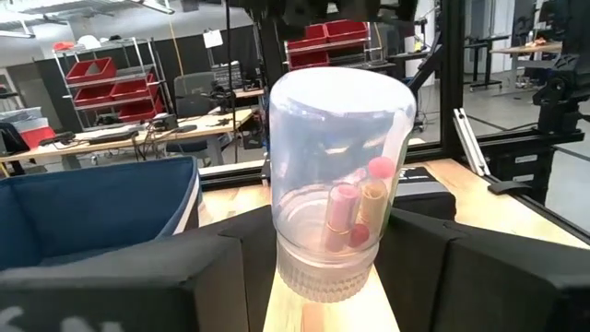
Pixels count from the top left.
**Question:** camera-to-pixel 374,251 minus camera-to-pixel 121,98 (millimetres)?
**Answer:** -3859

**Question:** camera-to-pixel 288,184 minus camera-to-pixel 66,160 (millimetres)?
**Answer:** -2141

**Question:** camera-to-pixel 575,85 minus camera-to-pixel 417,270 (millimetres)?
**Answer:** 506

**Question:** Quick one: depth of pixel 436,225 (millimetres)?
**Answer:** 73

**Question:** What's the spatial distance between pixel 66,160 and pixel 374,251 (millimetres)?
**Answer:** 2764

